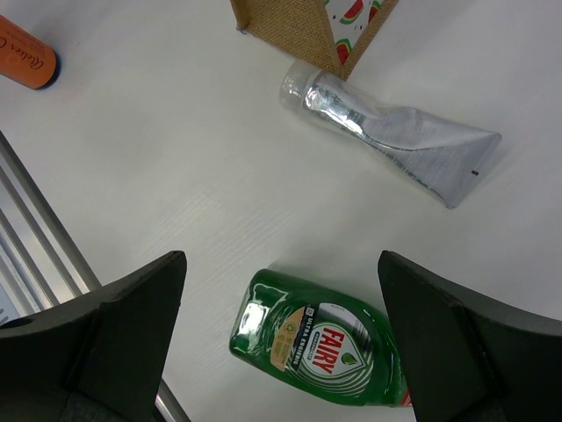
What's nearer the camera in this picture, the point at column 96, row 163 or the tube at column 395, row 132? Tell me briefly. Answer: It looks like the tube at column 395, row 132 is nearer.
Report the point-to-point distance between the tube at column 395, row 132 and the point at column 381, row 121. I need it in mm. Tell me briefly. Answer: Approximately 15 millimetres.
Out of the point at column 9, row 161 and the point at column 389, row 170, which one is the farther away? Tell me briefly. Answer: The more distant is the point at column 9, row 161.
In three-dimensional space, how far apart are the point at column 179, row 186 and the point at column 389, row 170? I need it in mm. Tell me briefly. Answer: Just about 219 millimetres.
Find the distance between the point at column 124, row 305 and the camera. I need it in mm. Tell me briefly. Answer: Depth: 95 millimetres.
